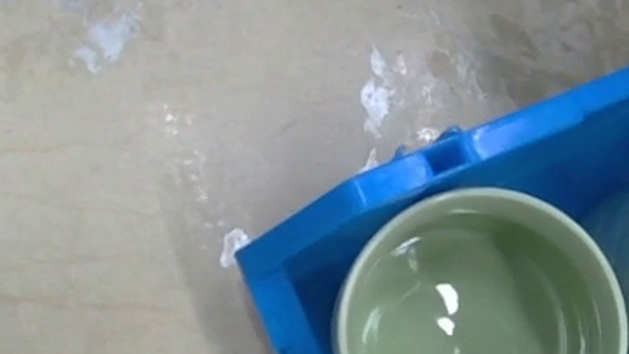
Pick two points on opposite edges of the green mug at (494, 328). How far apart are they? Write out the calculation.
Actual span: about 9.1 cm
Endpoints: (334, 316), (626, 339)
Span in the image = sqrt((626 - 334)^2 + (339 - 316)^2) = 293 px
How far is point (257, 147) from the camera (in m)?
0.333
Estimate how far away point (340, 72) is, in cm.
34.4
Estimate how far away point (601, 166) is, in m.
0.347
